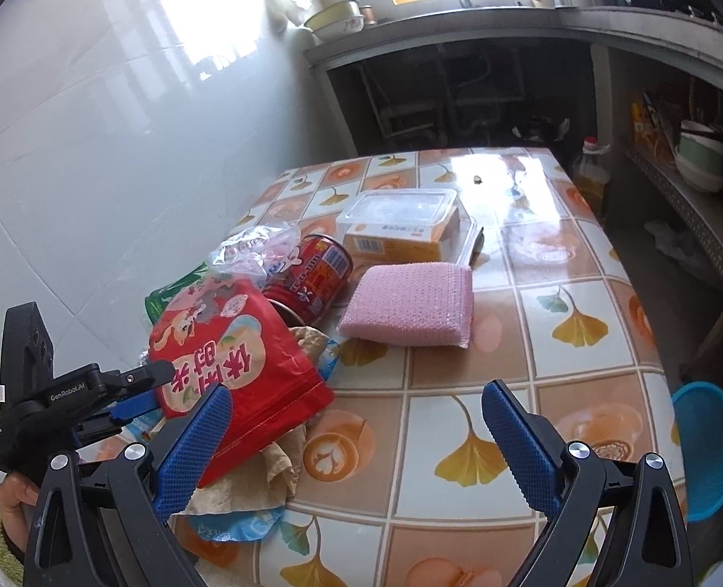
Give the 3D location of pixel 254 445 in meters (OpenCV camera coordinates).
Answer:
(-0.075, 0.107, 0.190)

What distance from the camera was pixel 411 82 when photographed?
1.209 metres

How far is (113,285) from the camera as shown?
35.3 cm

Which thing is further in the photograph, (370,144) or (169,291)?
(370,144)

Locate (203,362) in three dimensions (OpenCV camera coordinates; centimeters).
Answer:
(-12.8, 5.5, 22.4)

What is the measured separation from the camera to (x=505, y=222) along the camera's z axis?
32.7cm

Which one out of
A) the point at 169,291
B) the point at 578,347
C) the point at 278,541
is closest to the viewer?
the point at 278,541

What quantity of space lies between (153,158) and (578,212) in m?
0.648

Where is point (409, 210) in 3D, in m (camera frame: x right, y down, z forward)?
(0.054, -0.094, 0.337)

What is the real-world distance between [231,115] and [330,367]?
0.645 meters

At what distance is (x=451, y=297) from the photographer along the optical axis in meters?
0.240

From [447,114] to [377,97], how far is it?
1.206 ft

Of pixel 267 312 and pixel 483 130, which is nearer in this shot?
pixel 267 312

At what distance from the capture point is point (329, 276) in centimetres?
28.8

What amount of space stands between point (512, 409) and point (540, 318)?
0.175m

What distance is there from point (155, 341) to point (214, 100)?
566 mm

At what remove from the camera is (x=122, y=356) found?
35.7 cm

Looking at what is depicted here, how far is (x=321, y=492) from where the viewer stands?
0.186 m

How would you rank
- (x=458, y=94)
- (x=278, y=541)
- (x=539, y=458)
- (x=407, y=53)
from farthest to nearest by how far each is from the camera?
(x=458, y=94) → (x=407, y=53) → (x=278, y=541) → (x=539, y=458)

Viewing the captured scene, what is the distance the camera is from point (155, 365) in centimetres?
19.3

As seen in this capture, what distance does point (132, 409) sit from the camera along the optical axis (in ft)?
0.656

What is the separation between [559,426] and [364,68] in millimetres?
1592
